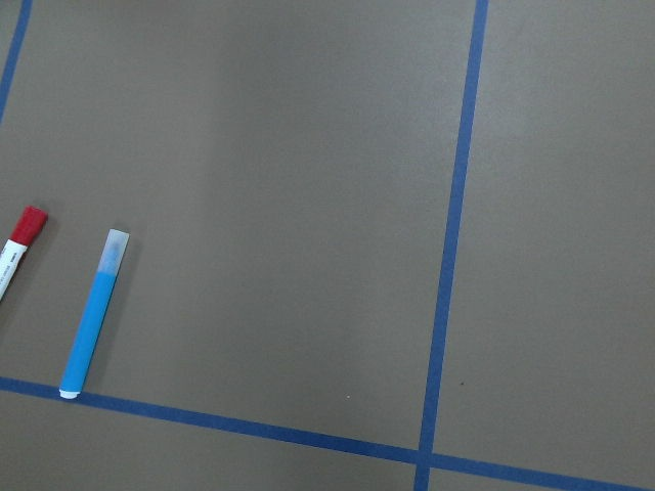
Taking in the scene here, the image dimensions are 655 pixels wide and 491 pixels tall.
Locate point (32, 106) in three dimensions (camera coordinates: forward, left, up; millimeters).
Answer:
(412, 259, 120)

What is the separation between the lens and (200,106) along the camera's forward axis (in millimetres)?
401

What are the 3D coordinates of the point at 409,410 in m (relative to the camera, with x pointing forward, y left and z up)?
(0.351, -0.061, -0.124)

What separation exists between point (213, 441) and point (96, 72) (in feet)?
1.071

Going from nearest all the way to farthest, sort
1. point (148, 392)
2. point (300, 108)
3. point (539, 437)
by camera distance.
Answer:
1. point (539, 437)
2. point (148, 392)
3. point (300, 108)

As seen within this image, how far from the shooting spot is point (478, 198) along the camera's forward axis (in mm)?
373

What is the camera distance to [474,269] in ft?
1.195

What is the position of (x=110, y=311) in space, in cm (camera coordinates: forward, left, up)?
(37.8, 17.5, -5.4)

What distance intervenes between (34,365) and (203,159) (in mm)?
213

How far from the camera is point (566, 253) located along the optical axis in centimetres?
36.1

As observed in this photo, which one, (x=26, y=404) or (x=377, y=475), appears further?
(x=26, y=404)

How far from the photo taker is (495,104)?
1.258 ft

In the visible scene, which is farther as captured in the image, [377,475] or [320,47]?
[320,47]

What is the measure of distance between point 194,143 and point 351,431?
0.262 m

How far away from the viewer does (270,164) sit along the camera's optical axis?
38.9cm

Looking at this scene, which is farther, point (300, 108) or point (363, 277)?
point (300, 108)

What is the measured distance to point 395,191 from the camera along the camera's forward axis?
378 millimetres

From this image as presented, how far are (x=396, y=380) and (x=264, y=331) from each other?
4.22 inches

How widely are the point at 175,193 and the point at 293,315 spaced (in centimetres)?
14.1

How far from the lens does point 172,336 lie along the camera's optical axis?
0.372 meters

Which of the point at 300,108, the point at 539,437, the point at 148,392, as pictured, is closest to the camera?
the point at 539,437

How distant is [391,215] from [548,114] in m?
0.151

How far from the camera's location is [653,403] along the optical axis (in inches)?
13.41
